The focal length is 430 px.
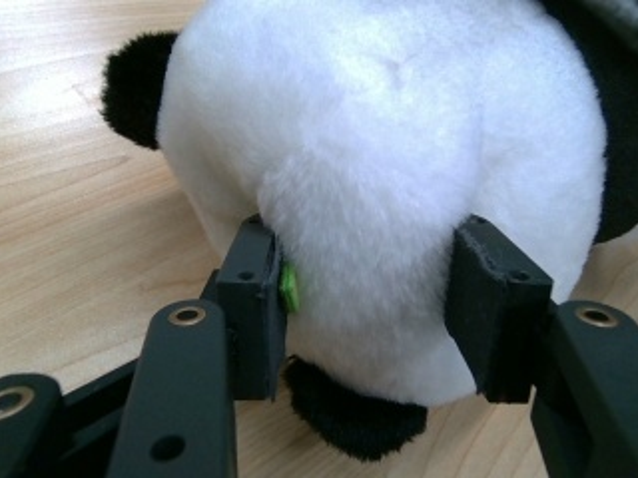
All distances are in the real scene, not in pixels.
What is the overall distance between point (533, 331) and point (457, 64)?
0.066m

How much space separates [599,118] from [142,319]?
0.486 feet

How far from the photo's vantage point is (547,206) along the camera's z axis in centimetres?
9.6

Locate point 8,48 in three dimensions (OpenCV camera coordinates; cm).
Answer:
(-14.1, -8.7, 19.6)

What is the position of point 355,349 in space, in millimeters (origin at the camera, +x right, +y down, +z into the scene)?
(7, 22, 87)

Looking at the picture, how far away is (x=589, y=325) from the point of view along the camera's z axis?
5.8 cm

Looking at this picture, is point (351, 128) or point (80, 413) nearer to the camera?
point (80, 413)

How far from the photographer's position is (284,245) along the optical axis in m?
0.087

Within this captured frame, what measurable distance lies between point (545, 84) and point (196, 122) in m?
0.085

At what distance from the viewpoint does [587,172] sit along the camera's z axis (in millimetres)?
111

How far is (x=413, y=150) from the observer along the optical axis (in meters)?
0.082

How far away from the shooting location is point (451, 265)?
8.4cm

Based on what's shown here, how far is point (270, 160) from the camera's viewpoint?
0.275ft

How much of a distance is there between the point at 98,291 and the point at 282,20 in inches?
4.20

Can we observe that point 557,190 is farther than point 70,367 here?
No

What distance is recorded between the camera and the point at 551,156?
101 millimetres

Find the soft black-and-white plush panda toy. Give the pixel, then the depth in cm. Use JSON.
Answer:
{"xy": [375, 150], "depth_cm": 8.0}
